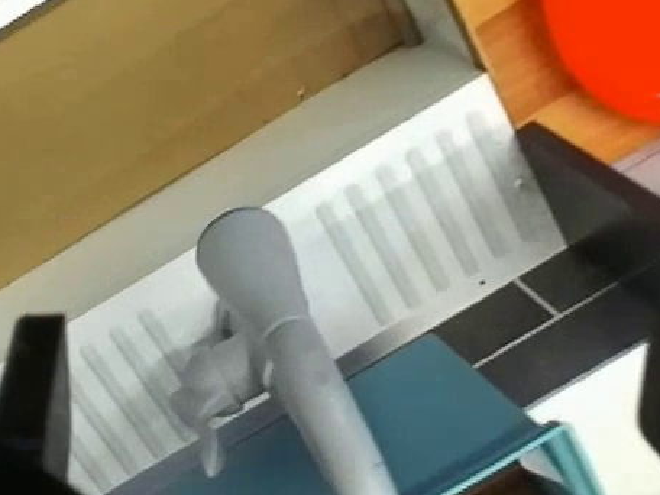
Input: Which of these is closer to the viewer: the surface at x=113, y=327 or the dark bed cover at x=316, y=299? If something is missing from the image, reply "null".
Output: null
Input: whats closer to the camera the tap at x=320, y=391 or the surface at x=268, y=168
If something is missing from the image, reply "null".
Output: Going with the tap at x=320, y=391.
